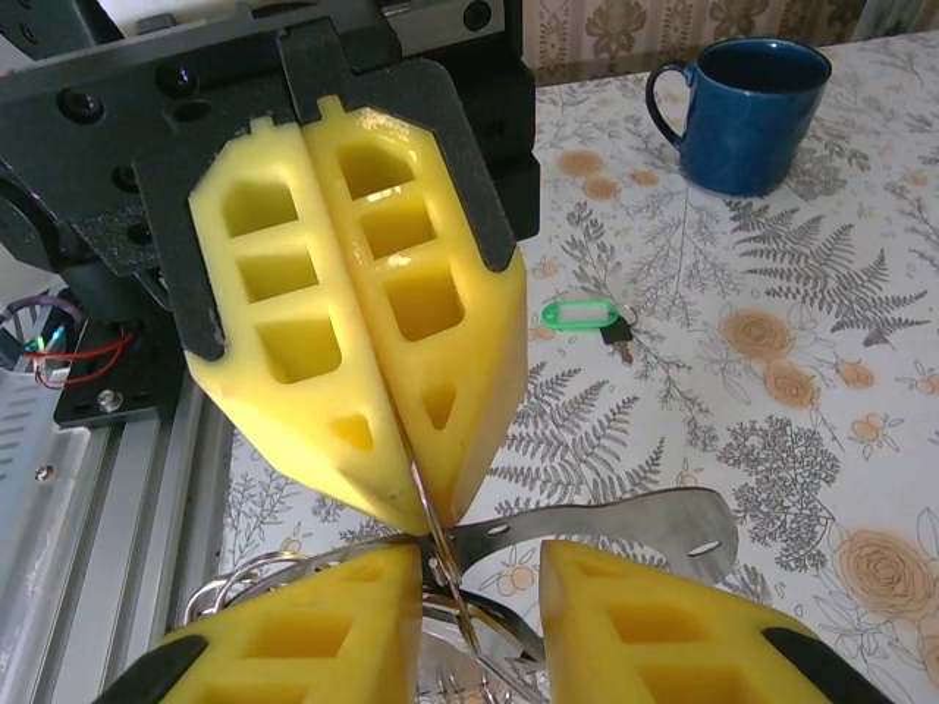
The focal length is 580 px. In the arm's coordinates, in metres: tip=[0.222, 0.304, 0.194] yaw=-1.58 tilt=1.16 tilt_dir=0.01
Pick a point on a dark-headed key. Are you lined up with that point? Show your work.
Dark-headed key: pixel (619, 339)
Spot straight below the gripper: (481, 569)
Gap right in the picture ≈ 0.083 m
Gap up in the picture ≈ 0.206 m
Picture right, in the arm's axes = (cos(yaw), sin(yaw)) = (cos(-1.58), sin(-1.58)) = (-0.009, -1.000)
Picture up, in the arm's axes = (-sin(yaw), cos(yaw)) = (1.000, -0.009)
Move = gap right × picture right + gap up × picture up = 0.083 × (-0.009, -1.000) + 0.206 × (1.000, -0.009) = (0.205, -0.085) m
Target = tip + move = (0.222, 0.304) + (0.205, -0.085) = (0.427, 0.219) m
Length of the move = √(0.205² + (-0.085)²) = 0.222 m
Lined up (within 0.02 m)? 0.222 ≥ 0.02, so no
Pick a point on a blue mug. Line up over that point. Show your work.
Blue mug: pixel (748, 103)
Spot straight below the gripper: (481, 569)
Gap right in the picture ≈ 0.181 m
Gap up in the picture ≈ 0.338 m
Picture right, in the arm's axes = (cos(yaw), sin(yaw)) = (cos(-1.58), sin(-1.58)) = (-0.009, -1.000)
Picture up, in the arm's axes = (-sin(yaw), cos(yaw)) = (1.000, -0.009)
Move = gap right × picture right + gap up × picture up = 0.181 × (-0.009, -1.000) + 0.338 × (1.000, -0.009) = (0.336, -0.184) m
Target = tip + move = (0.222, 0.304) + (0.336, -0.184) = (0.558, 0.120) m
Length of the move = √(0.336² + (-0.184)²) = 0.383 m
Lined up to begin with (within 0.02 m)? 0.383 ≥ 0.02, so no
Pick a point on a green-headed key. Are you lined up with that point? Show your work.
Green-headed key: pixel (580, 314)
Spot straight below the gripper: (481, 569)
Gap right in the picture ≈ 0.061 m
Gap up in the picture ≈ 0.226 m
Picture right, in the arm's axes = (cos(yaw), sin(yaw)) = (cos(-1.58), sin(-1.58)) = (-0.009, -1.000)
Picture up, in the arm's axes = (-sin(yaw), cos(yaw)) = (1.000, -0.009)
Move = gap right × picture right + gap up × picture up = 0.061 × (-0.009, -1.000) + 0.226 × (1.000, -0.009) = (0.225, -0.063) m
Target = tip + move = (0.222, 0.304) + (0.225, -0.063) = (0.447, 0.241) m
Length of the move = √(0.225² + (-0.063)²) = 0.234 m
Lined up (within 0.02 m)? 0.234 ≥ 0.02, so no
